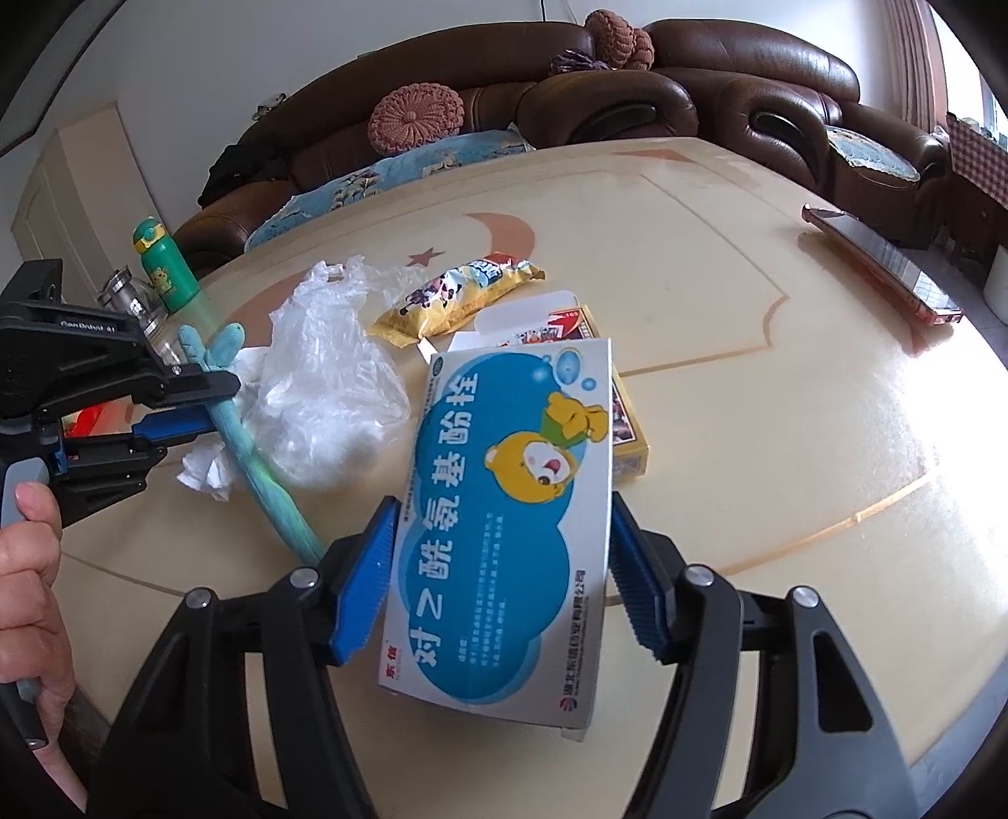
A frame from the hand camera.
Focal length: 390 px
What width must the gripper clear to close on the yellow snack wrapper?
0.030 m.
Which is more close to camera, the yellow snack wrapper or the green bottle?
The yellow snack wrapper.
